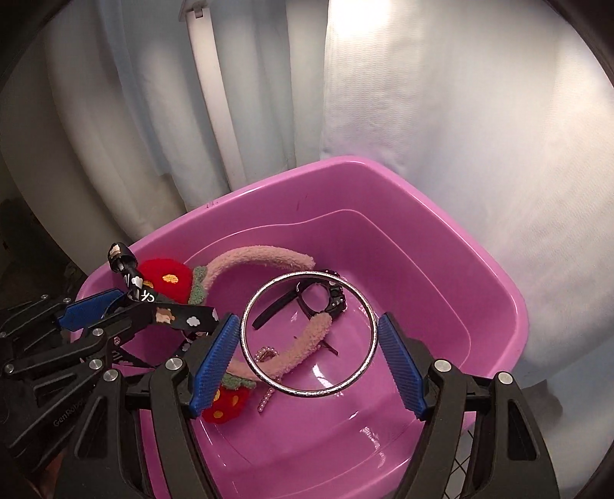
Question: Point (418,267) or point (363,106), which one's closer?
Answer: point (363,106)

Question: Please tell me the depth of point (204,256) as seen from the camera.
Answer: 232 mm

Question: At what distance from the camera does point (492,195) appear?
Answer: 181 mm

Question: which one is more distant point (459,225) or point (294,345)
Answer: point (294,345)

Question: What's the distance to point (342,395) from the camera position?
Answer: 262 mm

